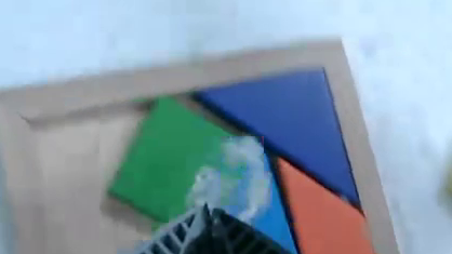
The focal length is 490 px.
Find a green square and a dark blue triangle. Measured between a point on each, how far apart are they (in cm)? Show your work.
Green square: at (168, 160), depth ~ 14.7 cm
Dark blue triangle: at (287, 120), depth ~ 15.6 cm
Gap across the image ~ 3.9 cm
Depth gap = 15.6 - 14.7 = 0.9 cm
Distance = sqrt(gap across the image**2 + depth gap**2) = sqrt(3.9**2 + 0.9**2) = 4.0 cm
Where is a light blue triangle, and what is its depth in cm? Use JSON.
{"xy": [270, 206], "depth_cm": 15.1}
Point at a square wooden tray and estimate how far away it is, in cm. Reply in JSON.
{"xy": [5, 108], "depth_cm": 14.2}
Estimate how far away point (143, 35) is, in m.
0.158
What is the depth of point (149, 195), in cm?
14.5
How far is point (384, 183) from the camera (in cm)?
16.6
